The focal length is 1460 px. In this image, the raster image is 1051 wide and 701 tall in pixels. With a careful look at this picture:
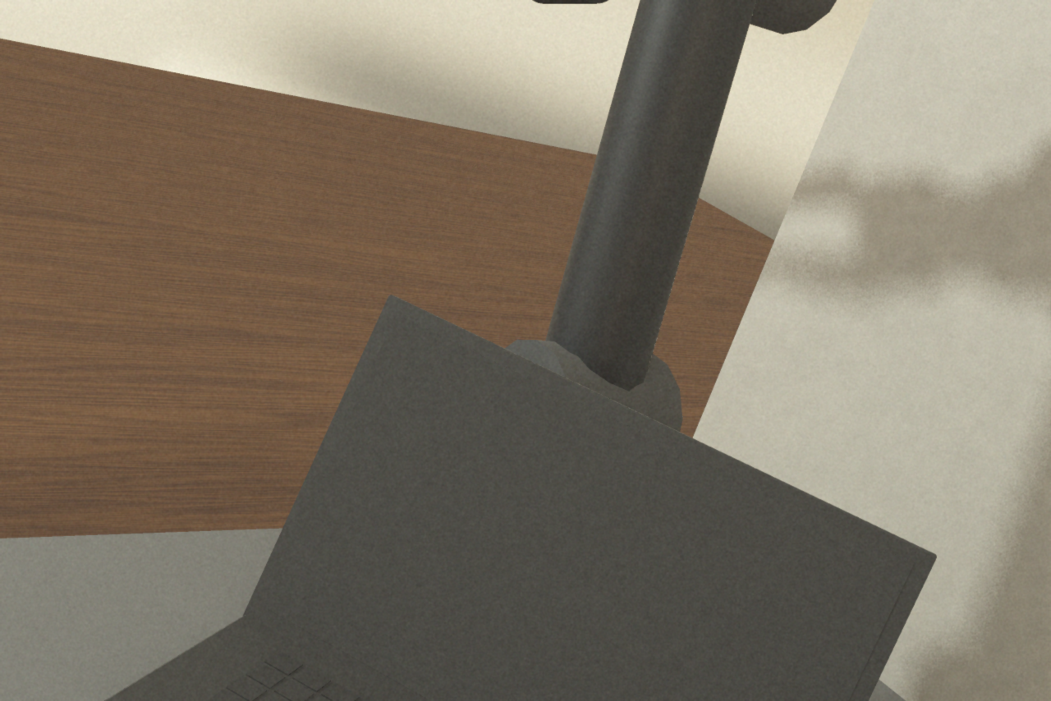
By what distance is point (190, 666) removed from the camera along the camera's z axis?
78.5cm

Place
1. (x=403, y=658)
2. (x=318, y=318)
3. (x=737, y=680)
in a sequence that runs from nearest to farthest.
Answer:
(x=737, y=680)
(x=403, y=658)
(x=318, y=318)

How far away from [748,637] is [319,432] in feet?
6.764

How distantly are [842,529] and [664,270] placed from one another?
18.3cm

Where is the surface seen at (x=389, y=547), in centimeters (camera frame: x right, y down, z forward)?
(-7.7, 11.2, 83.1)

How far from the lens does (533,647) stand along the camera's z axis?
804mm

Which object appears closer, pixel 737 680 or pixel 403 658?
pixel 737 680

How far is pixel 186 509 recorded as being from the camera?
232.4cm

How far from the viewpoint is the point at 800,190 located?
1.164 meters

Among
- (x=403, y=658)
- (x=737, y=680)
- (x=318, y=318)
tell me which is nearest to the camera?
(x=737, y=680)

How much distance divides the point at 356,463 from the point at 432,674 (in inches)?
5.00

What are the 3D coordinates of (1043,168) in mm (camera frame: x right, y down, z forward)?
(358, -126, 1009)

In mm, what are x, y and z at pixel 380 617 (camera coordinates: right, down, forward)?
(-82, 152, 830)

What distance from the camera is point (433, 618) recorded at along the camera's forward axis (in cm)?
82.1

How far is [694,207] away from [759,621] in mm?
240

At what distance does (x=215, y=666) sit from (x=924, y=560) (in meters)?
0.381

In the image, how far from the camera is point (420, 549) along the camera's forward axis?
826 mm

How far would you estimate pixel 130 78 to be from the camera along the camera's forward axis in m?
4.933

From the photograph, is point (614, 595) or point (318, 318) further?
point (318, 318)

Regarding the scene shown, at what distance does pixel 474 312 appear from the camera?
12.502ft

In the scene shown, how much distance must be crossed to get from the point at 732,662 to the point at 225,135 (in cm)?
411.2

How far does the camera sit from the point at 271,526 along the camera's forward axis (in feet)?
7.764
